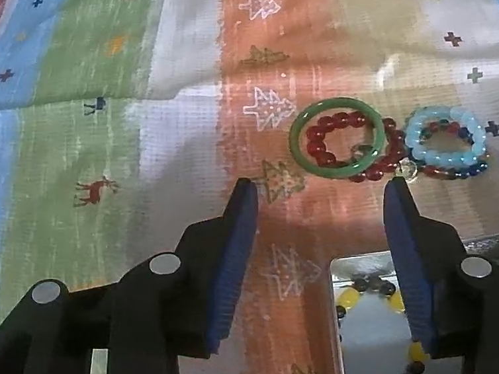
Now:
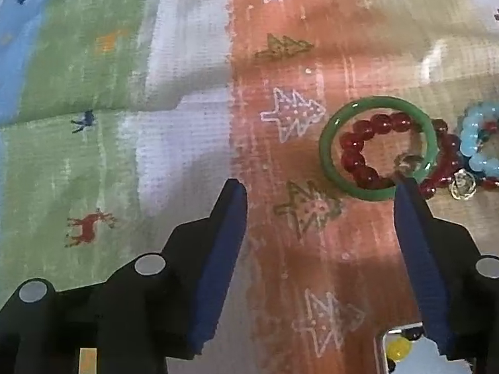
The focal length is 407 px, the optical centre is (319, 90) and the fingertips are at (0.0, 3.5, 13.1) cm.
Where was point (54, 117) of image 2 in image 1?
[68, 102]
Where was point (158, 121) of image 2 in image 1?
[158, 108]
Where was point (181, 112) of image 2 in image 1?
[177, 102]
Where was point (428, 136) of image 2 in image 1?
[378, 131]
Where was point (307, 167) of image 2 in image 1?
[278, 150]
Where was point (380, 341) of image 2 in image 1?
[333, 292]
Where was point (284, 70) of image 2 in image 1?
[263, 74]
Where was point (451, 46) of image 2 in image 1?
[403, 61]
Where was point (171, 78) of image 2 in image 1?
[170, 76]
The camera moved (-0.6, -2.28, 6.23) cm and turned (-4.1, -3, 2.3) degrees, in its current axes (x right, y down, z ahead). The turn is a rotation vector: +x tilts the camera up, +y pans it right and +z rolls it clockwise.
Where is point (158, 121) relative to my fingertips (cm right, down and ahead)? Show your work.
Same point in image 1: (158, 108)
Lens distortion: small
Corrected for the turn = (158, 108) rotated by (4.1, 3, -2.3) degrees = (183, 85)
Disparity in y = 85 - 121 = -36 px
Pixels from centre = 85 - 90 = -5 px
Depth = (focal length × move down - pixels from centre × move ahead) / disparity = (407 × (-2.28) - (-5) × 6.23) / (-36) = (-927.96 - (-31.15)) / (-36) = -896.81 / (-36) = 24.9 cm
Right of the camera ≈ -10.4 cm
Down from the camera ≈ 2.0 cm
From the fingertips = (right, down, depth) - fingertips = (-10.4, 2.0, 24.9) - (0.0, 3.5, 13.1) = (-10.4, -1.5, 11.8) cm
If I closed now, would that point be between the fingertips? no
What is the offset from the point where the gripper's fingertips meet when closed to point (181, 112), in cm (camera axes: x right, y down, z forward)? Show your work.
Same point in image 1: (177, 102)
Lens distortion: small
Corrected for the turn = (177, 102) rotated by (4.1, 3, -2.3) degrees = (201, 78)
Disparity in y = 78 - 112 = -34 px
Pixels from centre = 78 - 90 = -12 px
Depth = (focal length × move down - pixels from centre × move ahead) / disparity = (407 × (-2.28) - (-12) × 6.23) / (-34) = (-927.96 - (-74.76)) / (-34) = -853.2 / (-34) = 25.1 cm
Right of the camera ≈ -8.9 cm
Down from the camera ≈ 1.4 cm
From the fingertips = (right, down, depth) - fingertips = (-8.9, 1.4, 25.1) - (0.0, 3.5, 13.1) = (-8.9, -2.1, 12.0) cm
If I closed now, would that point be between the fingertips? no
